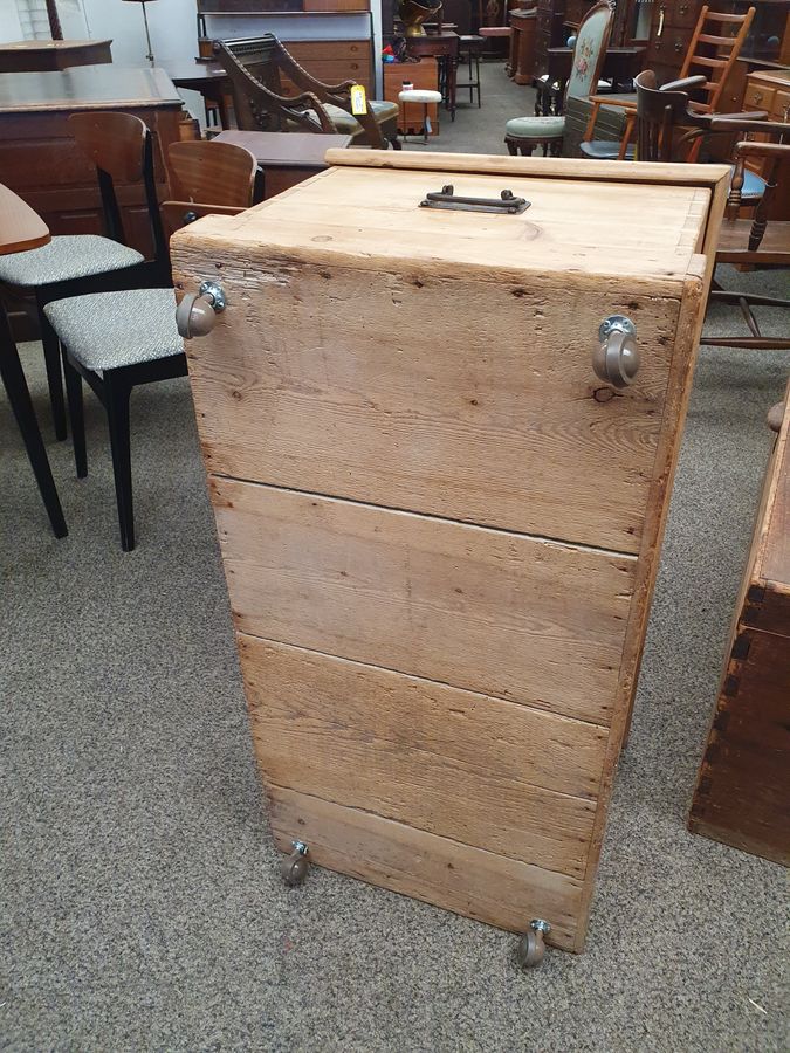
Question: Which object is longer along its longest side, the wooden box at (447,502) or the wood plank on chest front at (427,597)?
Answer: the wooden box

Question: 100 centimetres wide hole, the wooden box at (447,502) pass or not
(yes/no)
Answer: yes

